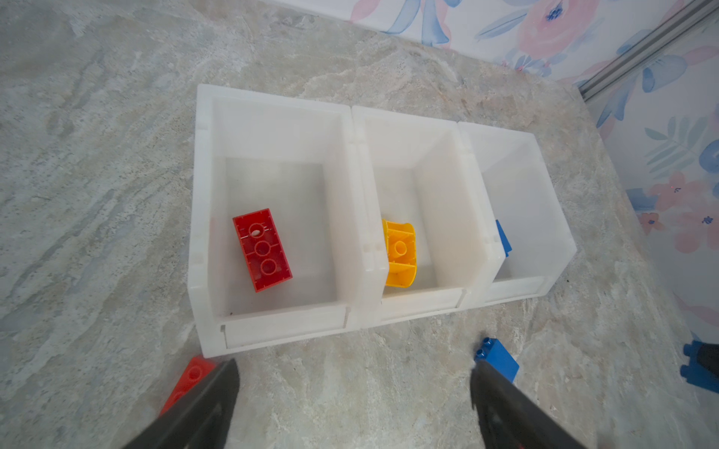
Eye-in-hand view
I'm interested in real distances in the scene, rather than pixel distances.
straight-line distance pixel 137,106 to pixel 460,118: 0.415 metres.
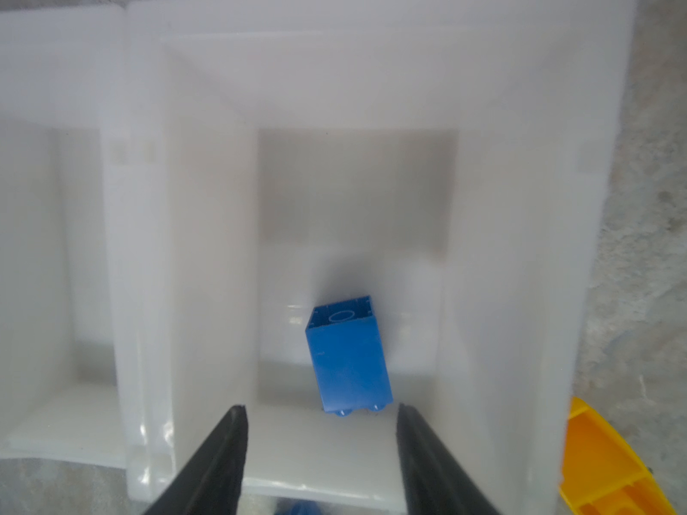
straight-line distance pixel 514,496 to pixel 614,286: 0.116 metres.
